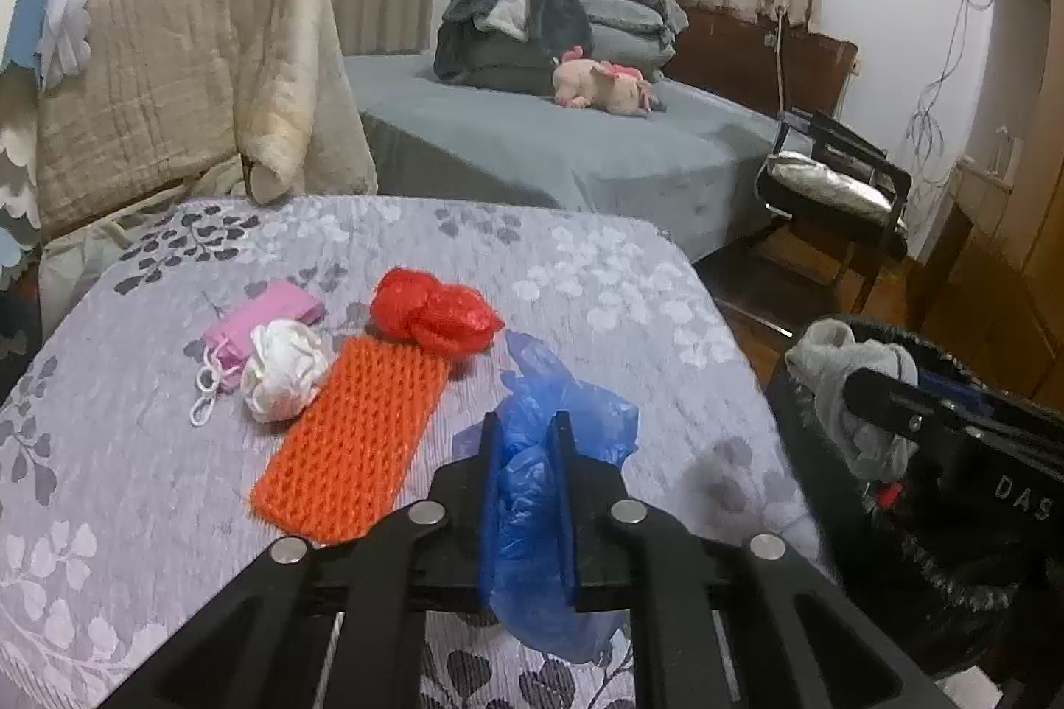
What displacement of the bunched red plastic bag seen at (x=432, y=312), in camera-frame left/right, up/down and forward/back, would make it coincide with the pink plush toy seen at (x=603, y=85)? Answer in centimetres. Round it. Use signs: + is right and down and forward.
28, -65, 91
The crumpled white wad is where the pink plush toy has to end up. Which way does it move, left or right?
left
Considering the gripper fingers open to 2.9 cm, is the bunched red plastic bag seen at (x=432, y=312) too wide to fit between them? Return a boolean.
true
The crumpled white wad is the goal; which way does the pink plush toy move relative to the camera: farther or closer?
closer
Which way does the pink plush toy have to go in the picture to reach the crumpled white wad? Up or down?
down
